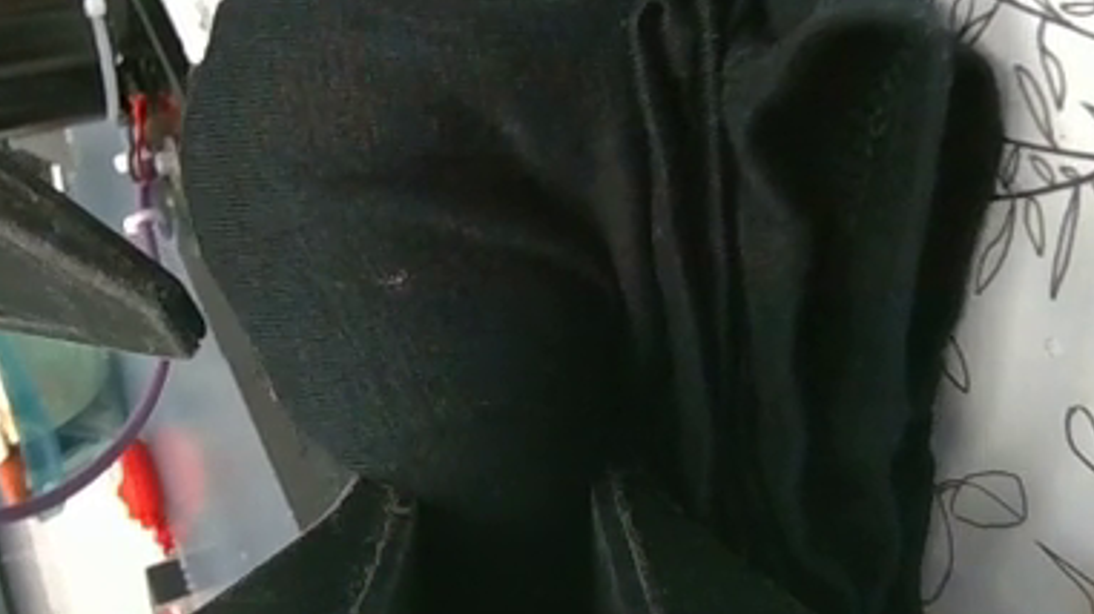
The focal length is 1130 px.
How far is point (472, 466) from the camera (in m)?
0.113
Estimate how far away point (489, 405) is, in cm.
11.2
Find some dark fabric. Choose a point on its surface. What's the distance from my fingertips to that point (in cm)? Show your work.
Where the fingertips would meet: pixel (516, 447), depth ≈ 14.9 cm
Dark fabric: pixel (572, 187), depth ≈ 11.2 cm
Ahead = object depth − fingertip depth = 11.2 − 14.9 = -3.7 cm
Right of the fingertips ≈ 0.6 cm
Down from the fingertips ≈ -3.0 cm
Distance = √(ahead² + right² + down²) = √((-3.7)² + 0.6² + (-3.0)²) = 4.8 cm
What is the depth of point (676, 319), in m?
0.111
